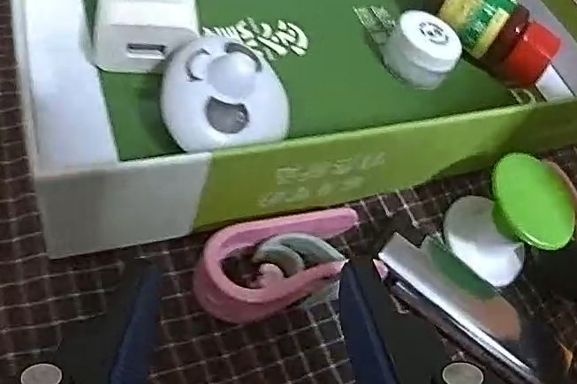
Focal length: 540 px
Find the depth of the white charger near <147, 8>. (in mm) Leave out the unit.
165
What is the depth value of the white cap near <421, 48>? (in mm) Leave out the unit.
187
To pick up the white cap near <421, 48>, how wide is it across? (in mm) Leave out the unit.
26
